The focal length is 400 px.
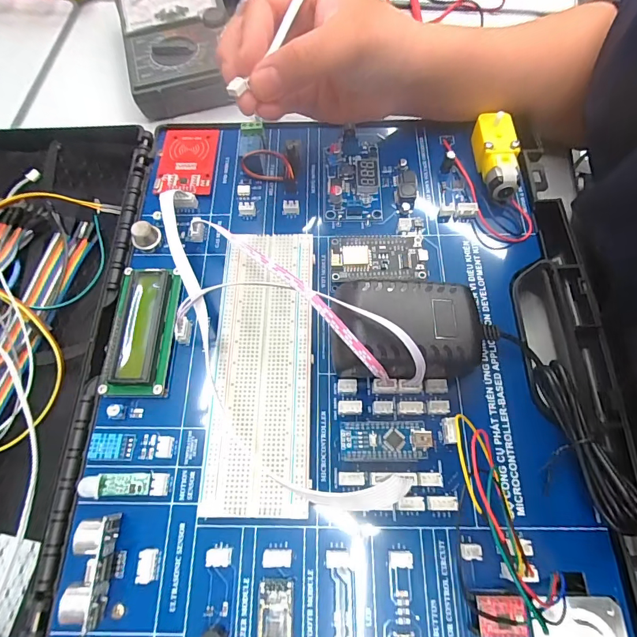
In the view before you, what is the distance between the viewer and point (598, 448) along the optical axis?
7.77 inches

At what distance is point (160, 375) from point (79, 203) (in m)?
0.162

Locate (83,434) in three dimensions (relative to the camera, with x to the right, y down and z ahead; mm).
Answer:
(-129, 64, 217)

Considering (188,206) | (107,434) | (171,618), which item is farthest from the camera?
(188,206)

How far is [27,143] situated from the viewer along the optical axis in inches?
12.51

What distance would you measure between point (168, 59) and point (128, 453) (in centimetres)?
32.2

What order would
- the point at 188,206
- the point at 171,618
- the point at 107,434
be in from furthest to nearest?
1. the point at 188,206
2. the point at 107,434
3. the point at 171,618

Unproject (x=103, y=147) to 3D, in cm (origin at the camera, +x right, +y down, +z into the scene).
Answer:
(-17.0, -13.5, 31.3)

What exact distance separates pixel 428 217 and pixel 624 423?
164mm

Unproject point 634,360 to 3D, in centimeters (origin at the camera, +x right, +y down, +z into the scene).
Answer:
(19.1, 2.6, 24.0)

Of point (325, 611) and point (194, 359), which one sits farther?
point (194, 359)

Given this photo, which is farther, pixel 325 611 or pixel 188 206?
pixel 188 206

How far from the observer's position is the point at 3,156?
0.318 metres

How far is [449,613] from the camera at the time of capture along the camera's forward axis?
186mm

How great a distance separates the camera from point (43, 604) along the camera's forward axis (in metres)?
0.186

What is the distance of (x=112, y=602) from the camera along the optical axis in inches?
7.39

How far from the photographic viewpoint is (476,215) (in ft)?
0.871

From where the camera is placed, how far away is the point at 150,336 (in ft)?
0.759

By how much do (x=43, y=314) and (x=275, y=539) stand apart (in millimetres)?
212

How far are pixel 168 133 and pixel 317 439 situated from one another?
24.9 centimetres

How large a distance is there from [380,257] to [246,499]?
155 mm

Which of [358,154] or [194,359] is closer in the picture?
[194,359]

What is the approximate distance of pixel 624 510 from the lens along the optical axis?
0.188 meters
